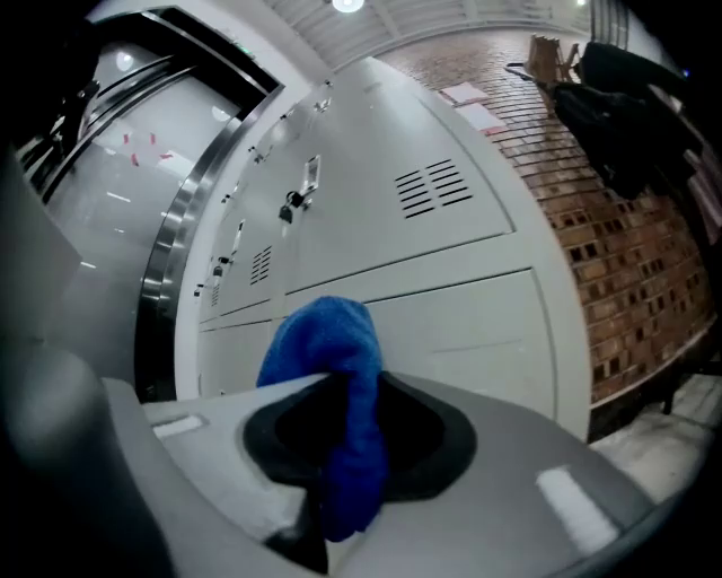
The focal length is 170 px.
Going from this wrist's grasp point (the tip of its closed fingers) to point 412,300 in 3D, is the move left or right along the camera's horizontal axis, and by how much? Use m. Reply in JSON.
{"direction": "right", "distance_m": 0.047}

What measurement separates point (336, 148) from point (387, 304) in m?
0.296

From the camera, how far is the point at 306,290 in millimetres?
200

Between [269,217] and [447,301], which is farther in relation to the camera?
[269,217]

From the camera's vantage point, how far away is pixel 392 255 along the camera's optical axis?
0.152 m

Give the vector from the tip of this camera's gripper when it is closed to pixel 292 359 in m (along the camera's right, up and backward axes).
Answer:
(-0.037, 0.008, 0.008)

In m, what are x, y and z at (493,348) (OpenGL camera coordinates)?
(0.089, -0.041, -0.095)

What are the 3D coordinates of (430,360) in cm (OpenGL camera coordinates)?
(5.0, -5.4, -11.5)

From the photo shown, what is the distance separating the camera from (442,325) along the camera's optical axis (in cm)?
11.7

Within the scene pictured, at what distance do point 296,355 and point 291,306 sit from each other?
12.0cm

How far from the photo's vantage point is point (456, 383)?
0.335 feet

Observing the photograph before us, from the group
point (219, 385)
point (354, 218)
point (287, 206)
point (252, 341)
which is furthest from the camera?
point (219, 385)

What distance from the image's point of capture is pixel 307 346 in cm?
10.0

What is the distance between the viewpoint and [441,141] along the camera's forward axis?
5.97 inches

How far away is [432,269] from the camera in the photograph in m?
0.131

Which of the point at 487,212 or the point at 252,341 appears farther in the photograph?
the point at 252,341

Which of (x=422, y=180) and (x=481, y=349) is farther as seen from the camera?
(x=422, y=180)

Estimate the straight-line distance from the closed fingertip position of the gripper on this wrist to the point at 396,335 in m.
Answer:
0.046

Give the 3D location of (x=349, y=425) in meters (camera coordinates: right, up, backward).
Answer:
(-0.008, -0.087, -0.091)

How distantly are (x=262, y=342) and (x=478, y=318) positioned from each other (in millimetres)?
268

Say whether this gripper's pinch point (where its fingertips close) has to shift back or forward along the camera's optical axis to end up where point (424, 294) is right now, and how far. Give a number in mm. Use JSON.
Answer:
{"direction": "forward", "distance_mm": 23}

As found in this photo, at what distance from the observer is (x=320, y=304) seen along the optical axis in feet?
0.355

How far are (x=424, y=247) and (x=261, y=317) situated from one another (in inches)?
9.80

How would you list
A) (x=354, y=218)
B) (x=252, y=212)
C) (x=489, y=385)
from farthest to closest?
(x=252, y=212) > (x=354, y=218) > (x=489, y=385)

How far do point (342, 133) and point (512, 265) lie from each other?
0.360 m

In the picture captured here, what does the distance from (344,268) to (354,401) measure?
4.90 inches

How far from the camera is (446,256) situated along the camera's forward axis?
0.127 m
